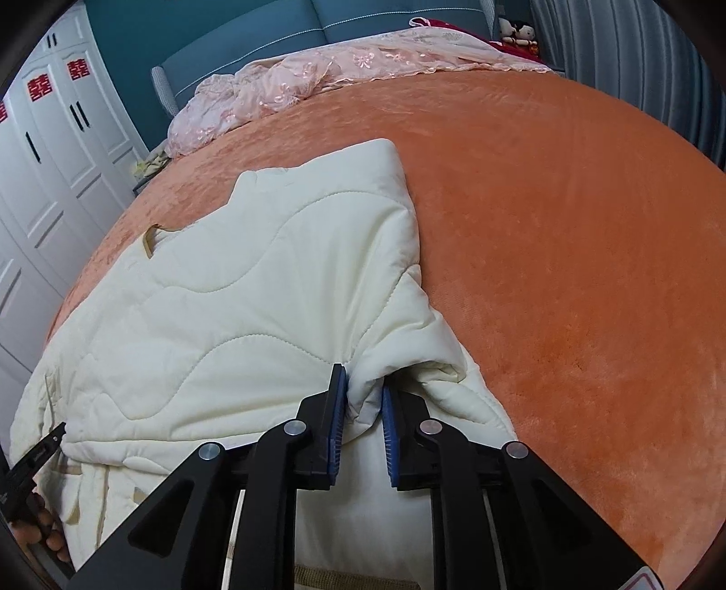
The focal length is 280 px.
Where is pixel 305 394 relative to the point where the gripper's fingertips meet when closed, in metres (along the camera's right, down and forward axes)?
(-0.023, -0.002, -0.027)

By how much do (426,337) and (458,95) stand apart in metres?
0.585

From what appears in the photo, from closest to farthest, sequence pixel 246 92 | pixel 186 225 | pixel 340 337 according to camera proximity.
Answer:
pixel 340 337 < pixel 186 225 < pixel 246 92

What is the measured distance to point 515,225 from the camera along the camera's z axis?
6.76 inches

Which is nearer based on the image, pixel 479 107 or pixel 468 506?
pixel 468 506

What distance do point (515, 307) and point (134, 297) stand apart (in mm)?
314

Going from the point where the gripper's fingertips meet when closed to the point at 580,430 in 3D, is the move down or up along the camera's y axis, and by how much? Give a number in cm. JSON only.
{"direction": "down", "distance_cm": 1.9}

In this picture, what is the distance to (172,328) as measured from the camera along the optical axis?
0.150 metres

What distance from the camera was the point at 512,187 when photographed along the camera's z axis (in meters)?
0.200

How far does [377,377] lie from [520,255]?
0.127 meters

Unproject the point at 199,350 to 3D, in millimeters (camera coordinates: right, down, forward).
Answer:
(-86, 25, 130)

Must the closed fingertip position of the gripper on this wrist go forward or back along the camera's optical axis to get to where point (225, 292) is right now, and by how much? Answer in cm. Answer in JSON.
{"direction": "forward", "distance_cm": 2.1}

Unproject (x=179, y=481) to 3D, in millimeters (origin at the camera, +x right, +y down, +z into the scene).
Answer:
(-44, 43, 47)

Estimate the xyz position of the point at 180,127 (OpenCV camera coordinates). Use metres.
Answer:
(-0.828, -0.798, 0.893)

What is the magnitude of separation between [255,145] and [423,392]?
0.621 meters

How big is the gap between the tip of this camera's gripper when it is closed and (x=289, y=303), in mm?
51

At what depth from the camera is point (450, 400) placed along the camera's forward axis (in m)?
0.089

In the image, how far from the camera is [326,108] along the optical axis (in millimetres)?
582

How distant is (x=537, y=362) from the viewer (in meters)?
0.113

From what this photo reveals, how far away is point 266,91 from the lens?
800 mm

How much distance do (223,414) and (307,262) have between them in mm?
84

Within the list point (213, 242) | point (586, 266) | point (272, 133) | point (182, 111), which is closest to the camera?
point (586, 266)

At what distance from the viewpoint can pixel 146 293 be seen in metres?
0.203

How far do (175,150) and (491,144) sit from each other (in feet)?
4.251

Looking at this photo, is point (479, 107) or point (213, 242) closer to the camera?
point (213, 242)

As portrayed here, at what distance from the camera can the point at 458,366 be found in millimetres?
90

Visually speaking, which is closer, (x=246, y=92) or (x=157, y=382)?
(x=157, y=382)
